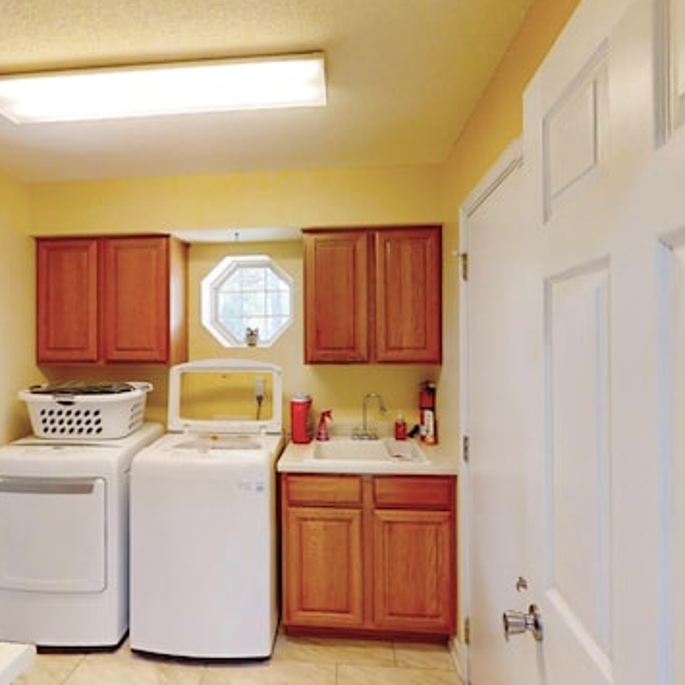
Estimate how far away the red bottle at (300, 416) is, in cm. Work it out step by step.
Endpoints: (300, 396), (301, 444)
True span: about 27.1 cm
Span in the image = sqrt((301 - 300)^2 + (444 - 396)^2) = 48 px
Focal length: about 510 px
Distance from the camera = focal length * true span / span in the image = 510 * 27.1 / 48 = 287.9 cm
